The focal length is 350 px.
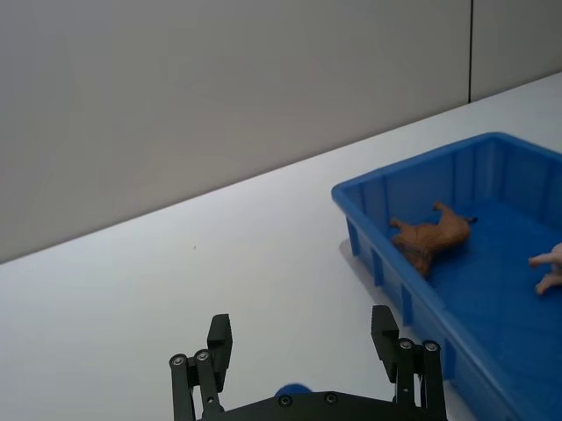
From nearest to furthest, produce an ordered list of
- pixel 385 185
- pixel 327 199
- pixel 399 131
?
pixel 385 185 < pixel 327 199 < pixel 399 131

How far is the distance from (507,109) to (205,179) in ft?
1.54

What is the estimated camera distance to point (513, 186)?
1.030 ft

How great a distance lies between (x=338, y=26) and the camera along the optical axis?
46.7cm

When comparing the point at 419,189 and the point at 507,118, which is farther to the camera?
the point at 507,118

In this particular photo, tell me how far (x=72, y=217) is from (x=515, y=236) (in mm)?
515

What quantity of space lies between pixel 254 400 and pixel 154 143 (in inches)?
13.54

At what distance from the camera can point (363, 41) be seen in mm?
485

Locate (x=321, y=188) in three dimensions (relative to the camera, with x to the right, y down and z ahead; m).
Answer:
(0.051, -0.022, 0.446)

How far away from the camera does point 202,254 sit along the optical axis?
0.38 m

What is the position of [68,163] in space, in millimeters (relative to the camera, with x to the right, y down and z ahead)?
(-272, -53, 435)

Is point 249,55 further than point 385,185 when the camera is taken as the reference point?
Yes

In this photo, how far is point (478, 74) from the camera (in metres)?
0.56

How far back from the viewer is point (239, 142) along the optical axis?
49.4cm

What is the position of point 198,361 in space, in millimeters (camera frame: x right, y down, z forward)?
(-36, 68, 149)

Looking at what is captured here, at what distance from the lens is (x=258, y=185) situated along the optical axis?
48.4 centimetres

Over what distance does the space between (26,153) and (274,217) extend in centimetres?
31.1

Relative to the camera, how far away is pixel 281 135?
50.9 centimetres

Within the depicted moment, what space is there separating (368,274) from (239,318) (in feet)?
0.40

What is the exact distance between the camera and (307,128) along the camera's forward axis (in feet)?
1.69

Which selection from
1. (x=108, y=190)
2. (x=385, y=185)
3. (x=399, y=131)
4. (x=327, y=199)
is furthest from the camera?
(x=399, y=131)

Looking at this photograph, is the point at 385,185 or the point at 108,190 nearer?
the point at 385,185

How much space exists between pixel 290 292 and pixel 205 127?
10.47 inches
